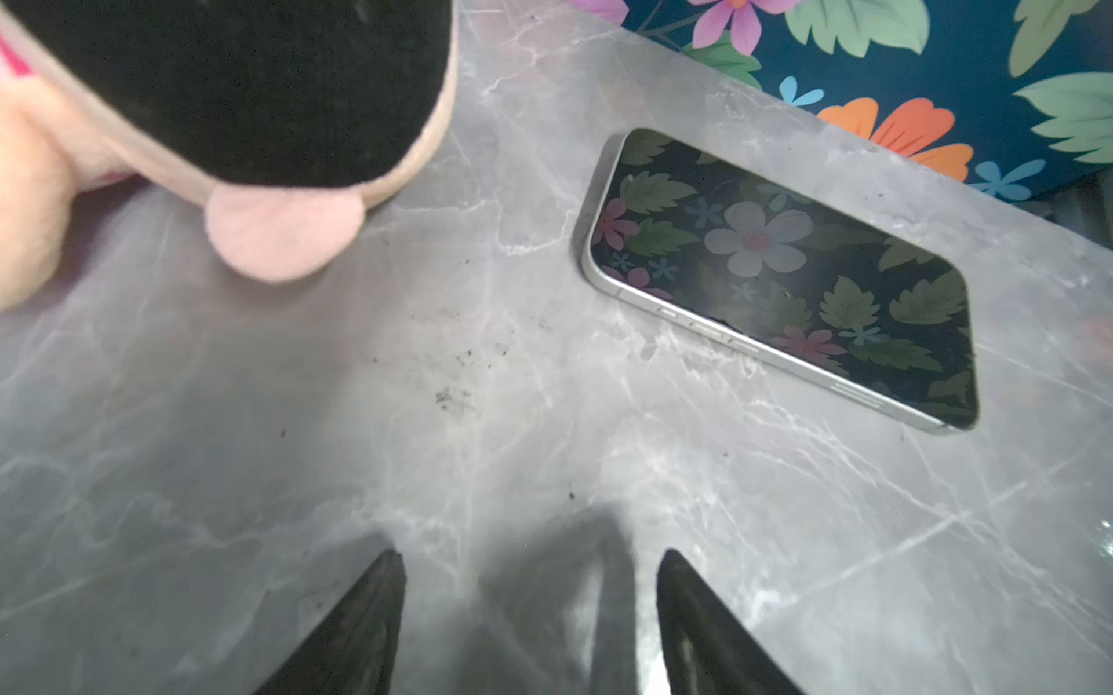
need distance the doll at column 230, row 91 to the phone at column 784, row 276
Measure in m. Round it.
roughly 0.16 metres
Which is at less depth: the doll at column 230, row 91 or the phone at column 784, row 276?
The doll is closer.
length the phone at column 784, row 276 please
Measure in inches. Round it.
That's around 6 inches.
